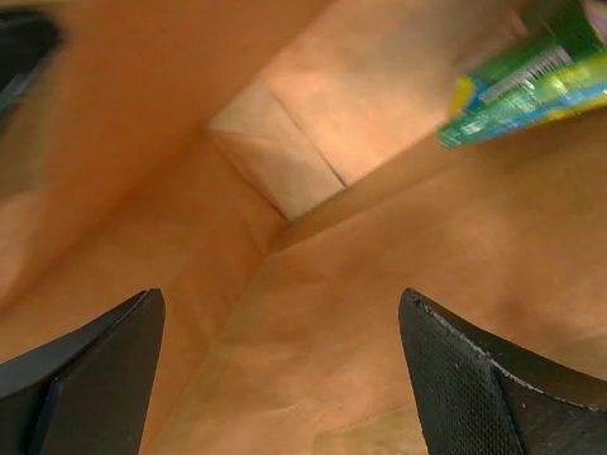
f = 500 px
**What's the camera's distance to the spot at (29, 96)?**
148 millimeters.

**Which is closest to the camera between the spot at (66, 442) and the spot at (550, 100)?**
The spot at (66, 442).

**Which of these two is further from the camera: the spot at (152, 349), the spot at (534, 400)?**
The spot at (152, 349).

